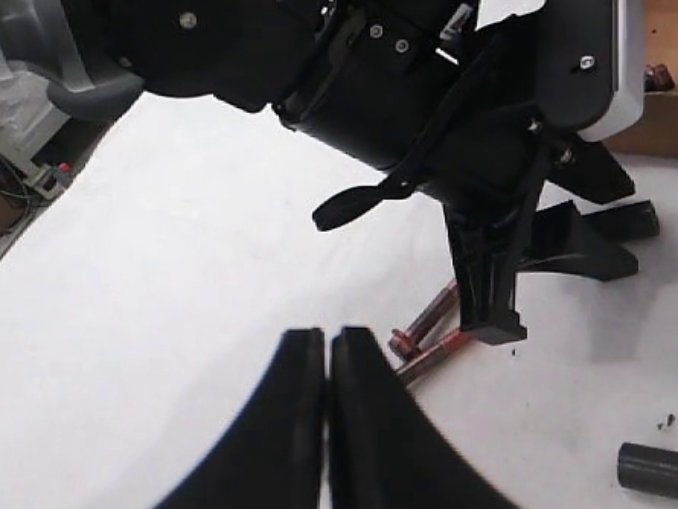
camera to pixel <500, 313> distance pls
about 29.6 cm
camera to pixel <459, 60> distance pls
about 28.0 cm
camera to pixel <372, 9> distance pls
about 25.1 cm
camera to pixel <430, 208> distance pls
about 44.8 cm
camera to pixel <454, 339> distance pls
about 38.1 cm
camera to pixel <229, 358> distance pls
about 46.5 cm
